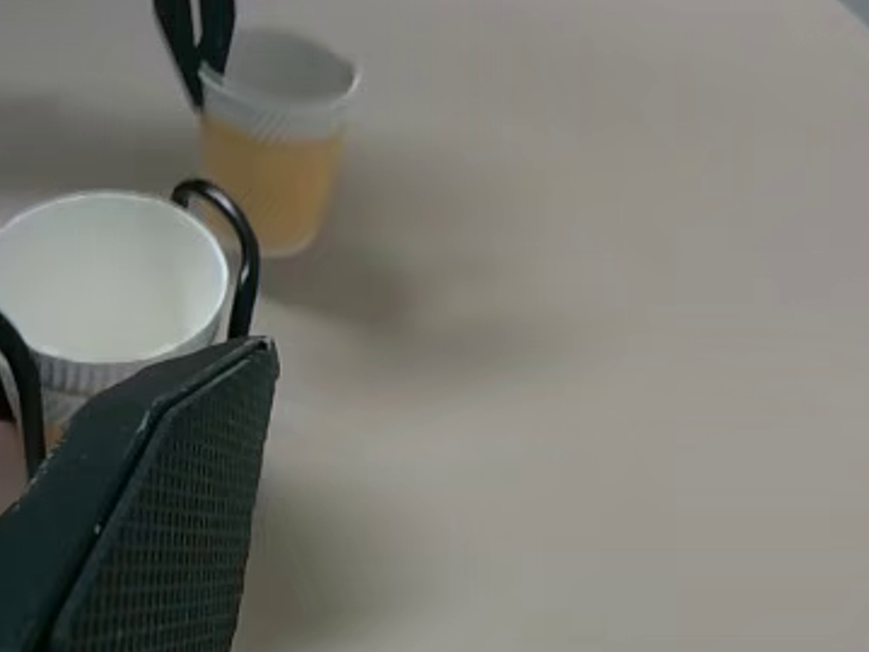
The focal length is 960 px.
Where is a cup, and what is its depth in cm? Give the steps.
Position in the image: (271, 121)
Edge pixels: (201, 125), (339, 158)
Size in pixels = sqrt((339 - 201)^2 + (158 - 125)^2) = 142 px
Actual size ≈ 6.1 cm
Depth = focal length * actual size / size in pixels = 960 * 6.1 / 142 = 41.2 cm
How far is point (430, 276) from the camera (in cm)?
48.5
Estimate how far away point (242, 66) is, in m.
0.428
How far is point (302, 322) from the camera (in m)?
0.441
